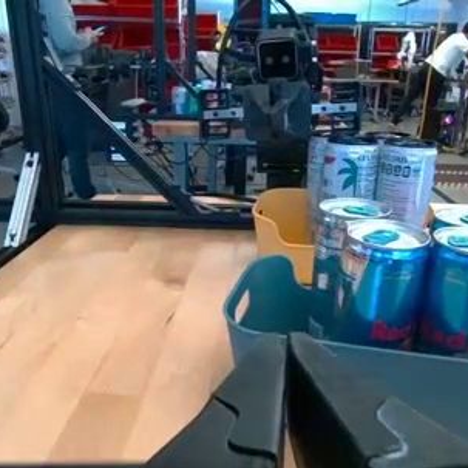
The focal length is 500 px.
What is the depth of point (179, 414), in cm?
36.3
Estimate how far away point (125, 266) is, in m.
0.623
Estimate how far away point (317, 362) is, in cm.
9.0
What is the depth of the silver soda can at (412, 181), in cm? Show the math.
True span ≈ 5.6 cm
Edge pixels: (377, 178), (432, 184)
Span in the image = √((432 − 377)² + (184 − 178)²) = 55 px
Depth = focal length × true span / span in the image = 500 × 5.6 / 55 = 50.9 cm
